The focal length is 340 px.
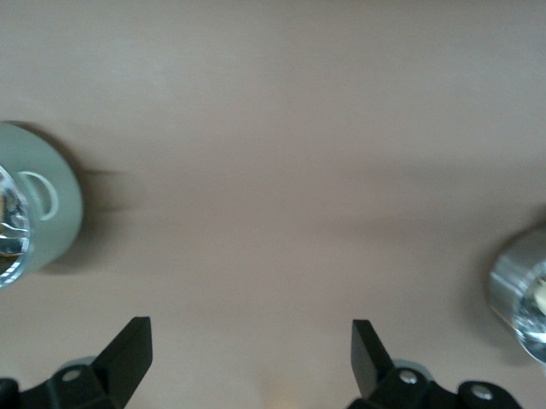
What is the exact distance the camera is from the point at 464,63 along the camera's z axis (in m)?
0.499

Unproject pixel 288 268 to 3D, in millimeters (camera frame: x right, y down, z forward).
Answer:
(28, 114, 611)

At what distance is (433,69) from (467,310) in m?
0.428

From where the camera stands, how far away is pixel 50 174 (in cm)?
53.0

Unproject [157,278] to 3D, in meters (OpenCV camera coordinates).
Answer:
(-0.214, 0.138, 0.634)

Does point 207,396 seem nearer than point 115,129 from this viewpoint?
No

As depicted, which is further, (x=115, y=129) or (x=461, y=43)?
(x=115, y=129)

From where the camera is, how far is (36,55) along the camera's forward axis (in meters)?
0.534

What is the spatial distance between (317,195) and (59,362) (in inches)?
24.89

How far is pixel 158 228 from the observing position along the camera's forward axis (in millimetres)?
604

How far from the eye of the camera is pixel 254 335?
2.154 ft

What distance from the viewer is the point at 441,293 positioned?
608 millimetres

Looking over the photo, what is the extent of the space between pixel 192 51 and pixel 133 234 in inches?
12.90

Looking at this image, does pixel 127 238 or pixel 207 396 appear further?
pixel 207 396

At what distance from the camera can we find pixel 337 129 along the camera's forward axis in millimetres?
537

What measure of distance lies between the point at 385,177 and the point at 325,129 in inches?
4.98

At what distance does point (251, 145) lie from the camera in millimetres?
553
